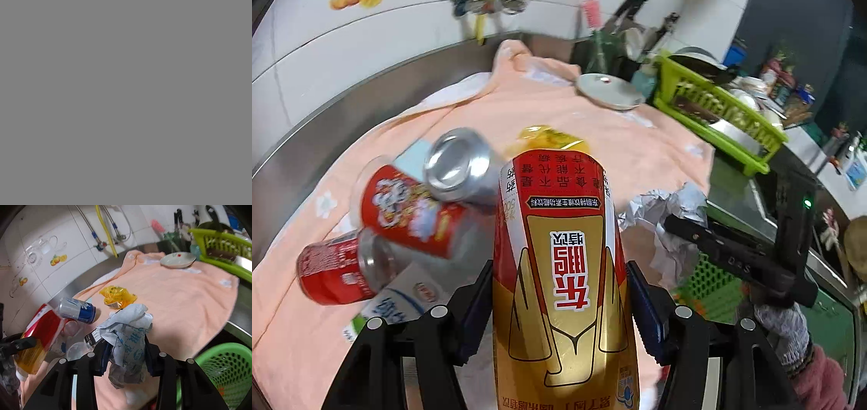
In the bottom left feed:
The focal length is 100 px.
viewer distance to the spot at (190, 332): 15.3 centimeters.
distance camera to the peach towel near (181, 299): 21.4 centimeters.
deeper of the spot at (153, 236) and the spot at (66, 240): The spot at (153, 236).
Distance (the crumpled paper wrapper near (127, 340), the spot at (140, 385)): 10.0 centimeters.
